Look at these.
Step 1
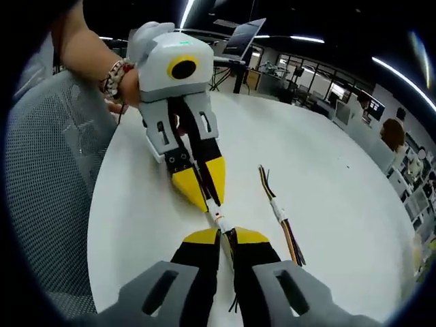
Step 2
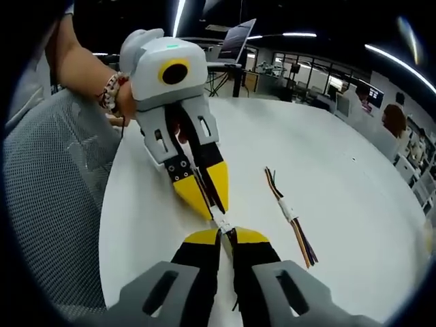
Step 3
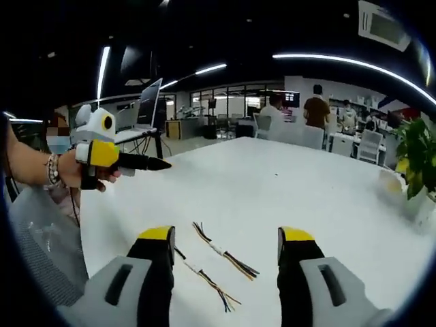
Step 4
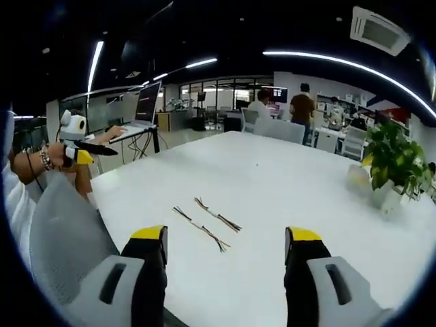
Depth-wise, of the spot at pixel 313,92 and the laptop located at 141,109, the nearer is the laptop located at 141,109.
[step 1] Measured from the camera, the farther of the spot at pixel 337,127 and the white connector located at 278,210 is the spot at pixel 337,127.
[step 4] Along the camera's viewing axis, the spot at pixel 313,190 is 17.2 inches out.
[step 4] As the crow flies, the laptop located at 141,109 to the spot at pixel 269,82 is 198.4 inches.
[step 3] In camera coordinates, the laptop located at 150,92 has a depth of 25.0 inches.
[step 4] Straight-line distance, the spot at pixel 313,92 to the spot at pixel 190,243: 212.6 inches.
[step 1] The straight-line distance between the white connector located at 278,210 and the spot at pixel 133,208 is 7.0 inches.
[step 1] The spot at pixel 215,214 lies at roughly 5.6 inches from the camera.
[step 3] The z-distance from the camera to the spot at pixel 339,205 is 11.5 inches.
